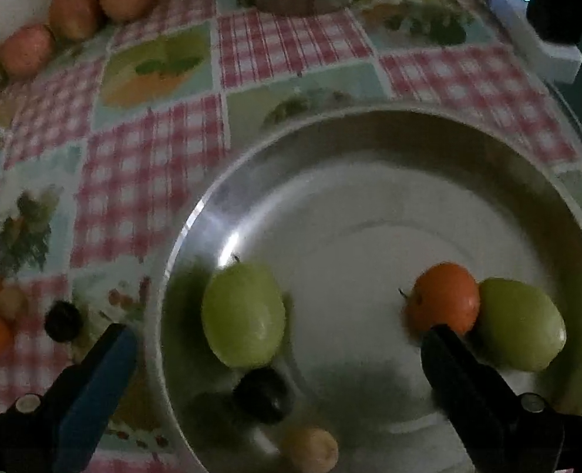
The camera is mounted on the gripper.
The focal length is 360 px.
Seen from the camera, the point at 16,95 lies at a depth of 33.7 cm.
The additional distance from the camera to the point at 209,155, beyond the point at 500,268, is 6.1 cm.
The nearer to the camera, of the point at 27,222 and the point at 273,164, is the point at 273,164.
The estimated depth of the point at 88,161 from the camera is 25.6 cm.
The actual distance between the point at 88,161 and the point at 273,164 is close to 16.6 cm.
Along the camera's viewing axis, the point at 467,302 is 14.2 cm out.
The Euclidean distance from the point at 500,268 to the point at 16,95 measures 53.4 cm.
